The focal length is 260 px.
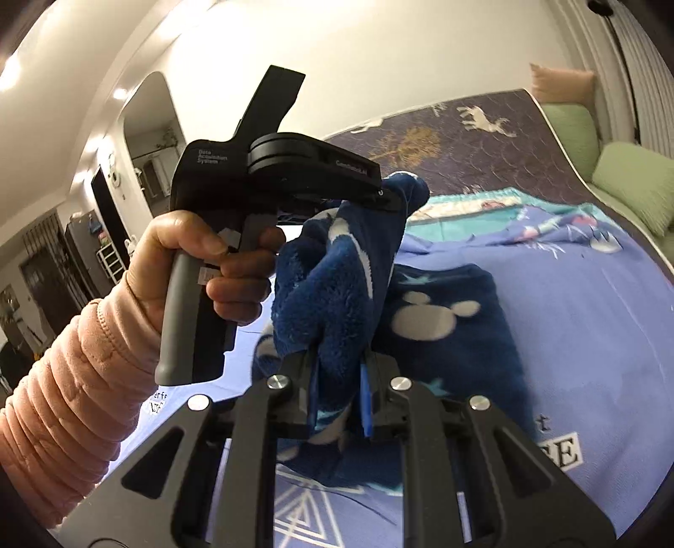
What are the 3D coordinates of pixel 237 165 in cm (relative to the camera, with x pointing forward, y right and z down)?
(11.0, -4.8, -4.9)

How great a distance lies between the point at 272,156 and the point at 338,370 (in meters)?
0.098

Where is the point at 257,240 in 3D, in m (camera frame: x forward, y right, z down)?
(0.147, -0.047, -0.016)

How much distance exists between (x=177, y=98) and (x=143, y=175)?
2.055m

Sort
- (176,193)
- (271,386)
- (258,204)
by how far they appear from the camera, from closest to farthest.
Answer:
(271,386) < (176,193) < (258,204)

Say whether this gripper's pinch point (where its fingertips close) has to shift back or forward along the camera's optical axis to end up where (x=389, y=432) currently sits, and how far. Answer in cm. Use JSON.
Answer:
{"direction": "back", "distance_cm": 6.2}

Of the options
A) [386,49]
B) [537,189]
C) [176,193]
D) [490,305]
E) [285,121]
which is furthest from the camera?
[285,121]

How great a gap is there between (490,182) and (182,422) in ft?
3.511

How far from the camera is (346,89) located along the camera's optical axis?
3.864ft

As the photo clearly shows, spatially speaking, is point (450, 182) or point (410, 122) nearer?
point (450, 182)

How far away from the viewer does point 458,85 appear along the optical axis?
3.189 feet

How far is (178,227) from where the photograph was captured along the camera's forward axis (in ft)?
0.374

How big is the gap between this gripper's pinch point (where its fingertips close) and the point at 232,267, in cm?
6.9

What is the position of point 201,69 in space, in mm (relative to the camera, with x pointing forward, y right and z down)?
(1331, -1035, -1506)

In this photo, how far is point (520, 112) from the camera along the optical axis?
0.820 m

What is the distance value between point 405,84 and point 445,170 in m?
0.565

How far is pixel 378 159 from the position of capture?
3.697 feet

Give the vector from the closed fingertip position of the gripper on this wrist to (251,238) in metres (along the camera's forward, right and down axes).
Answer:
(0.015, -0.051, -0.053)

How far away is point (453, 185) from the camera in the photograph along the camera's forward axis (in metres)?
0.891

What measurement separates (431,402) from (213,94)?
2097mm

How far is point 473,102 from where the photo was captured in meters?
0.939

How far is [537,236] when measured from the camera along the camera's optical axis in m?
0.378

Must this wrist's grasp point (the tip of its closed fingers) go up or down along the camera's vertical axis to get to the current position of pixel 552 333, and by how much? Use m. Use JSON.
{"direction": "down", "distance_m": 0.037}

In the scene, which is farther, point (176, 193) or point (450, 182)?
point (450, 182)

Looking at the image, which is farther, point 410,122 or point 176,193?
point 410,122

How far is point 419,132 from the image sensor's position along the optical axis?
1052 mm
